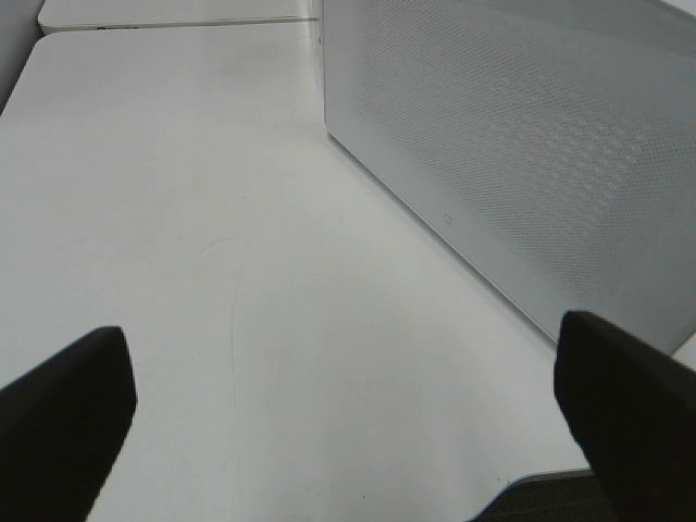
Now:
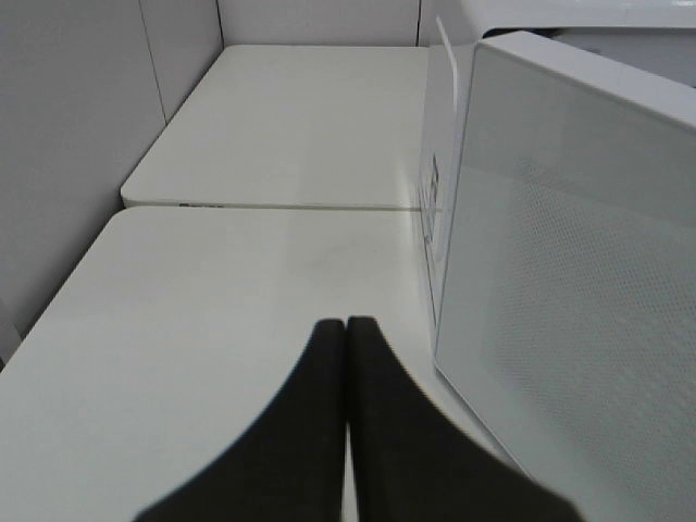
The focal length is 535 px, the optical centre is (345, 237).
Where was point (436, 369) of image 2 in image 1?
[328, 133]
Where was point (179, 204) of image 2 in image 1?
[97, 28]
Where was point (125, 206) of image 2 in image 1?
[44, 33]
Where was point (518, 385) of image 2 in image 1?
[376, 124]
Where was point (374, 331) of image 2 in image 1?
on the gripper
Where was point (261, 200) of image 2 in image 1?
[173, 19]
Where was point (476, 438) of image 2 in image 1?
[356, 175]
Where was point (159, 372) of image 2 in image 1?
[110, 156]
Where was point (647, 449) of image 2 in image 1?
[442, 136]
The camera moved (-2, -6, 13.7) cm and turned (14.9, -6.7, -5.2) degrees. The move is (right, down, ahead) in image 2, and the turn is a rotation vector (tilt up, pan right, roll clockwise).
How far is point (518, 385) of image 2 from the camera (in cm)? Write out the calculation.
In image 1: (376, 124)
Lens distortion: small
Corrected for the turn = (376, 124) rotated by (-14.9, 6.7, 5.2) degrees = (442, 270)
Disparity in y = 270 − 385 = -115 px
Pixels from centre = 270 − 237 = 33 px
Depth = (focal length × move down − pixels from centre × move ahead) ÷ disparity = (535 × (-6) − 33 × 13.7) ÷ (-115) = (-3210 − 452.1) ÷ (-115) = -3662.1 ÷ (-115) = 31.8 cm
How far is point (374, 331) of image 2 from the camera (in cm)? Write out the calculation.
In image 1: it moves with the camera, so can't triangulate
Depth ≈ 10.8 cm
